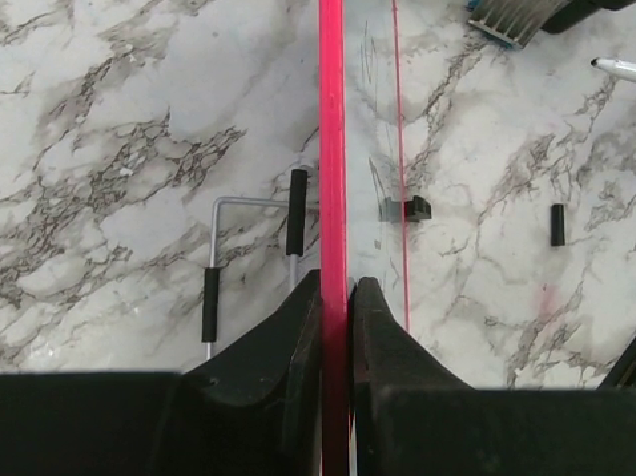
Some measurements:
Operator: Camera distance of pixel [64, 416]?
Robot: 3.5cm
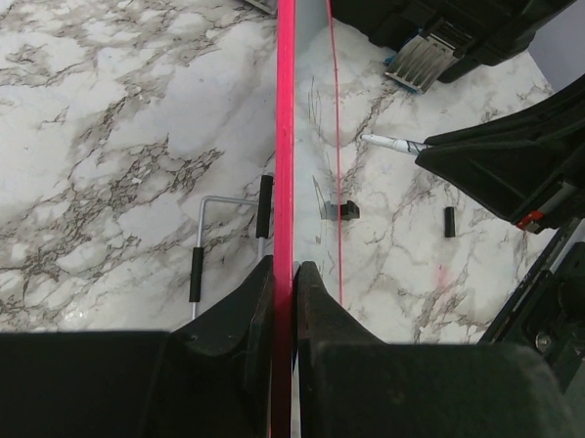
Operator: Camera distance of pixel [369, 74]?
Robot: 49.9cm
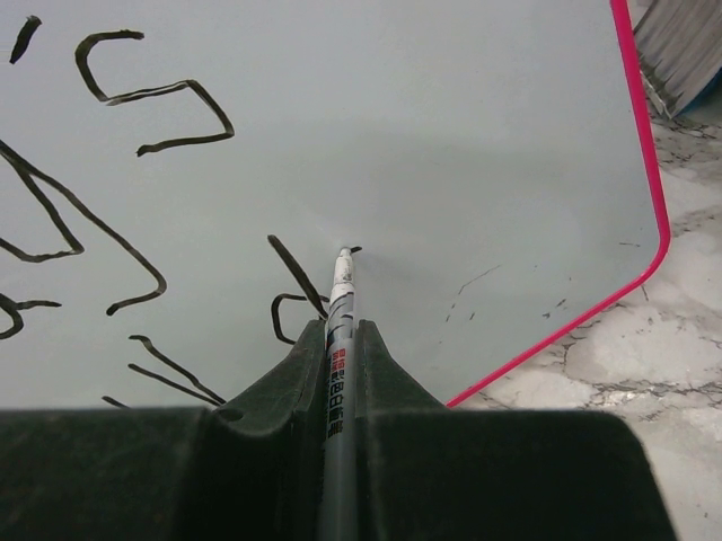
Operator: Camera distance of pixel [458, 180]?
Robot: 18.7cm
